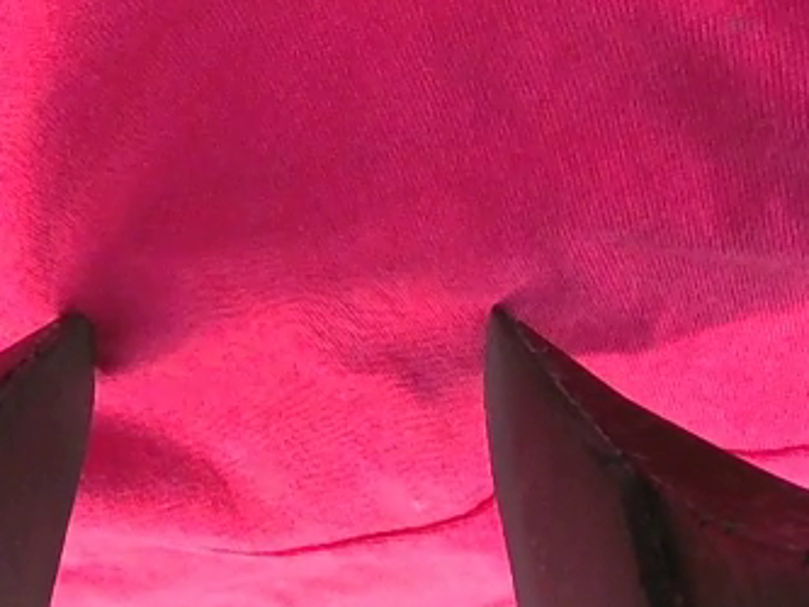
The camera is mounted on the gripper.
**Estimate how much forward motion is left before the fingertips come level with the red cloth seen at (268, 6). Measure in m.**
0.012 metres

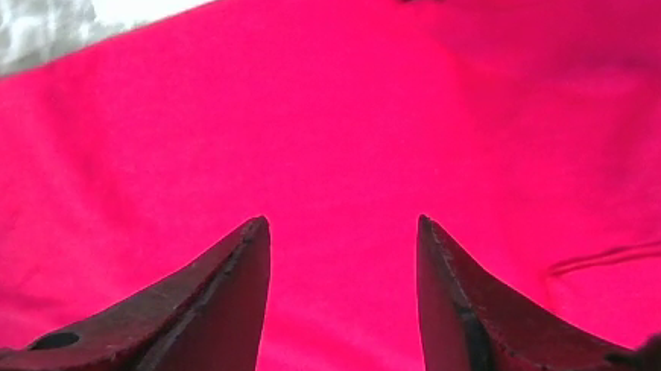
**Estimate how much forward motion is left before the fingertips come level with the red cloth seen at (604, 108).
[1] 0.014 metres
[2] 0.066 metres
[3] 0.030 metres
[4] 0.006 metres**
[2] 0.066 metres

